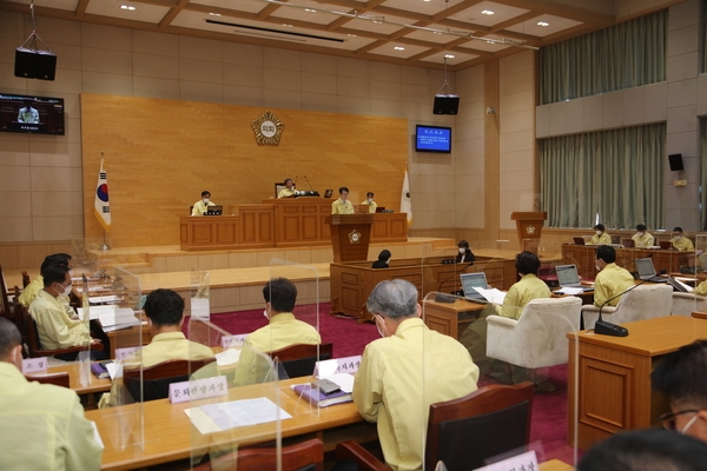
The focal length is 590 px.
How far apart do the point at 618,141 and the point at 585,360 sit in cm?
974

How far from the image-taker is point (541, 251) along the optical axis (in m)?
11.2

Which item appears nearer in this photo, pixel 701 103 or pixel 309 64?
pixel 701 103

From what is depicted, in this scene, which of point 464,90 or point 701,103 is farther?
point 464,90

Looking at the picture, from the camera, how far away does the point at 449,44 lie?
12781mm

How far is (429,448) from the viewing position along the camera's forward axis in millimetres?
2061

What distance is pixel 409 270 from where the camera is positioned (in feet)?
26.1

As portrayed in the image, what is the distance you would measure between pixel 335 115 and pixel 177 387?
38.3ft

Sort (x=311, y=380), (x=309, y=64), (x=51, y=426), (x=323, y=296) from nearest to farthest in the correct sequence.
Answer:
(x=51, y=426), (x=311, y=380), (x=323, y=296), (x=309, y=64)

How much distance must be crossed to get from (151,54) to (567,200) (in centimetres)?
922

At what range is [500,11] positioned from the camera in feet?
35.6

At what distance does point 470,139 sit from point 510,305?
10892 mm

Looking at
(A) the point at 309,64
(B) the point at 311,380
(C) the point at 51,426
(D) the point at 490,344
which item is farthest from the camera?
(A) the point at 309,64

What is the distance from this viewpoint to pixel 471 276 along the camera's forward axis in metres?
5.88

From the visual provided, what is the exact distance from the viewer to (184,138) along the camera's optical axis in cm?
1208

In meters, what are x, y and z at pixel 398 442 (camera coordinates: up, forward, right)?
(-0.76, 2.20, 0.17)

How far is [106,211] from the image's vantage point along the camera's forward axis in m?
11.1

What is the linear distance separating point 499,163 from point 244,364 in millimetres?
13171

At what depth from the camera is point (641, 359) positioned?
10.4 feet

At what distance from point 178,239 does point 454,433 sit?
10786 millimetres

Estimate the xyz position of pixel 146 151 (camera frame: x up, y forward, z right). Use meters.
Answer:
(1.66, 11.70, -4.07)

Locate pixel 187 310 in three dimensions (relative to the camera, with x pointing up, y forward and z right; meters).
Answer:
(-1.07, 8.50, -2.37)

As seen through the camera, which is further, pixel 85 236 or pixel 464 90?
pixel 464 90
